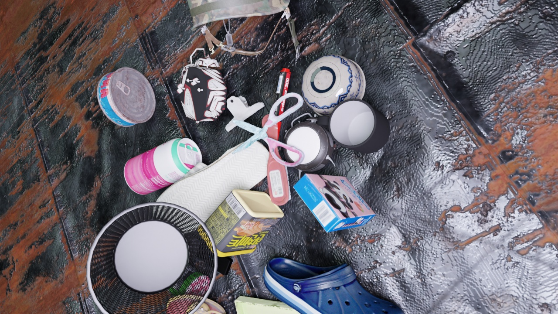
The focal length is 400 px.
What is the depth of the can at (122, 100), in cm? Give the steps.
Edge pixels: (125, 67), (125, 126)
Physical size ≈ 13.7 cm
Size in the image = 126 − 67 = 59 px
Depth = focal length × physical size ÷ size in the image = 400 × 13.7 ÷ 59 = 92.9 cm
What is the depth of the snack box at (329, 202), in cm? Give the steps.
Edge pixels: (307, 173), (351, 227)
Physical size ≈ 11.1 cm
Size in the image = √((351 − 307)² + (227 − 173)²) = 70 px
Depth = focal length × physical size ÷ size in the image = 400 × 11.1 ÷ 70 = 63.4 cm
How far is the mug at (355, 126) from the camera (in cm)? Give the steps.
Edge pixels: (337, 105), (380, 148)
Physical size ≈ 10.3 cm
Size in the image = √((380 − 337)² + (148 − 105)²) = 61 px
Depth = focal length × physical size ÷ size in the image = 400 × 10.3 ÷ 61 = 67.5 cm
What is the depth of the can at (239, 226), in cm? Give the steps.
Edge pixels: (269, 196), (218, 256)
Physical size ≈ 14.4 cm
Size in the image = √((269 − 218)² + (256 − 196)²) = 79 px
Depth = focal length × physical size ÷ size in the image = 400 × 14.4 ÷ 79 = 72.9 cm
